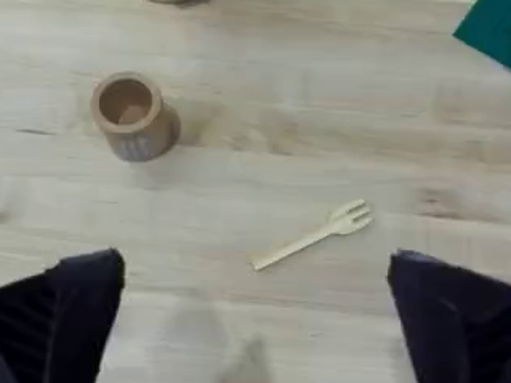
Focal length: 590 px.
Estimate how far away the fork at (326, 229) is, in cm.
51.3
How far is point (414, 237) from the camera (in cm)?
50.0
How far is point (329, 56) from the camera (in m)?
0.558
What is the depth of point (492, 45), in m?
0.559
